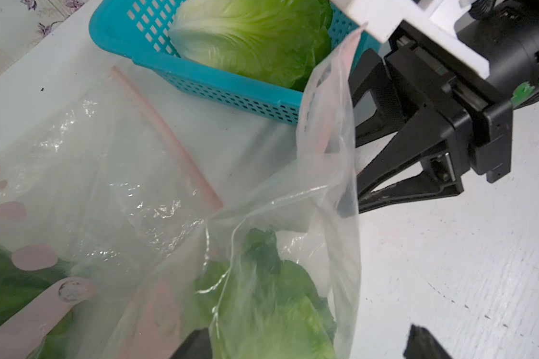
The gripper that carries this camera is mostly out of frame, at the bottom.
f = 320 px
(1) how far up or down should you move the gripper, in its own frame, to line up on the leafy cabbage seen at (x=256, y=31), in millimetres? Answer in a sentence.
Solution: For the arm to point straight at the leafy cabbage seen at (x=256, y=31), its up/down shift in the gripper frame is 53 millimetres up.
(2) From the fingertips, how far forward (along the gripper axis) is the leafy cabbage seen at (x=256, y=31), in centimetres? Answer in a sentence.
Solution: The approach-axis offset between the TCP and the leafy cabbage seen at (x=256, y=31) is 26.8 centimetres.
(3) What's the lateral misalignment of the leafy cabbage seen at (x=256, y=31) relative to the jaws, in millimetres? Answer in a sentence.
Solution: The left-right offset of the leafy cabbage seen at (x=256, y=31) with respect to the end effector is 51 millimetres left.
